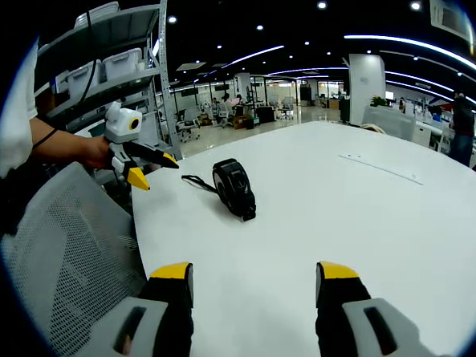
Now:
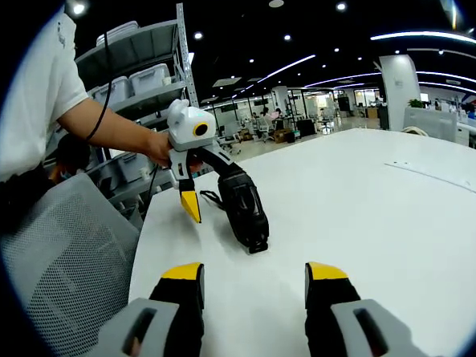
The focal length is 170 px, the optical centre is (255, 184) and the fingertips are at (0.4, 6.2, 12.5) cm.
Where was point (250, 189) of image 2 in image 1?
[243, 174]
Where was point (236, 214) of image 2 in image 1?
[232, 192]
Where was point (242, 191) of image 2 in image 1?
[237, 175]
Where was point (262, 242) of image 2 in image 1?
[251, 212]
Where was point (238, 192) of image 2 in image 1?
[235, 176]
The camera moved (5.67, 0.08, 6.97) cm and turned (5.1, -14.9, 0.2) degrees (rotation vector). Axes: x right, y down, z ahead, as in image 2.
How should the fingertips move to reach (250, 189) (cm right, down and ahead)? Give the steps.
In image 1: (243, 174)
Lens distortion: small
Corrected for the turn = (243, 174) rotated by (-5.1, 14.9, -0.2) degrees = (288, 189)
Parallax in x = 288 - 250 = 38 px
Pixels from centre = 288 - 255 = 33 px
Depth = (focal length * move right - pixels from centre * move ahead) / parallax = (170 * 5.67 - 33 * 6.97) / 38 = (963.9 - 230.01) / 38 = 733.89 / 38 = 19.3 cm
Right of the camera = (x - centre x) * depth / focal length = (250 - 255) * 19.3 / 170 = -0.6 cm
Down from the camera = (y - centre y) * depth / focal length = (189 - 184) * 19.3 / 170 = 0.6 cm
Offset = (right, down, depth) - fingertips = (-0.6, 0.6, 19.3) - (0.4, 6.2, 12.5) = (-1.0, -5.6, 6.8) cm
Would the fingertips close on that exact spot? no
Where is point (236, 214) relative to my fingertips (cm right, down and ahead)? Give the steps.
In image 1: (232, 192)
Lens distortion: small
Corrected for the turn = (232, 192) rotated by (-5.1, 14.9, -0.2) degrees = (277, 207)
Parallax in x = 277 - 236 = 41 px
Pixels from centre = 277 - 255 = 22 px
Depth = (focal length * move right - pixels from centre * move ahead) / parallax = (170 * 5.67 - 22 * 6.97) / 41 = (963.9 - 153.34) / 41 = 810.56 / 41 = 19.8 cm
Right of the camera = (x - centre x) * depth / focal length = (236 - 255) * 19.8 / 170 = -2.2 cm
Down from the camera = (y - centre y) * depth / focal length = (214 - 184) * 19.8 / 170 = 3.5 cm
Offset = (right, down, depth) - fingertips = (-2.2, 3.5, 19.8) - (0.4, 6.2, 12.5) = (-2.6, -2.7, 7.3) cm
Would the fingertips close on that exact spot? no
